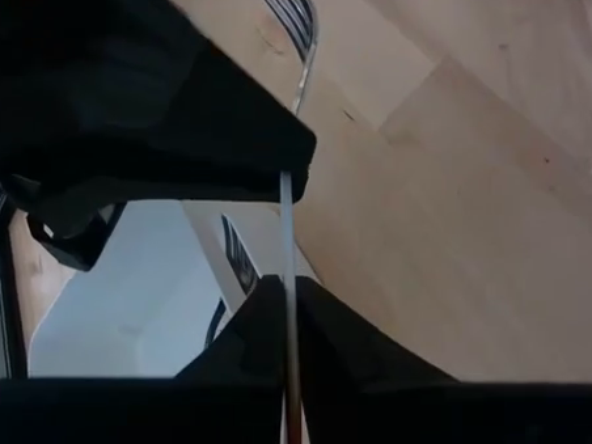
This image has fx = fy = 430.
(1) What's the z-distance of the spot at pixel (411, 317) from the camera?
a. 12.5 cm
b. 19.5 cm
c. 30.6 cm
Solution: b. 19.5 cm
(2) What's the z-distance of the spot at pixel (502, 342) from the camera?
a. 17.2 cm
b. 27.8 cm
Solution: a. 17.2 cm
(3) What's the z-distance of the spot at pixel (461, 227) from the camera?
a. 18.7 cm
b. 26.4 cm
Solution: a. 18.7 cm
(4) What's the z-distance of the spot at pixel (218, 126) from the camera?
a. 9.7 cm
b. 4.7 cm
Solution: a. 9.7 cm
